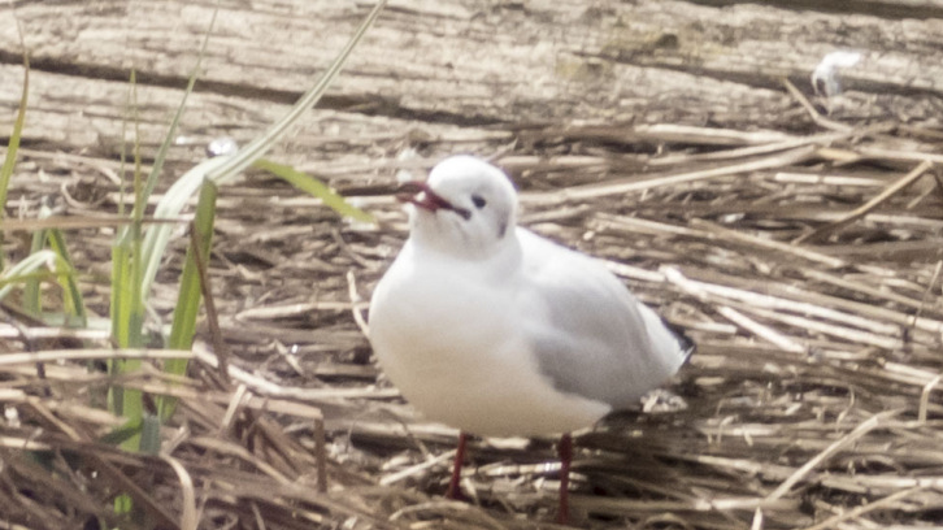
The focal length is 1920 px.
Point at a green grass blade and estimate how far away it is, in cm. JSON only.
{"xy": [192, 286], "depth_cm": 107.3}
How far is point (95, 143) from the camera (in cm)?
160.3
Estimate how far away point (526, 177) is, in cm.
157.7
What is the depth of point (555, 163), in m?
1.58
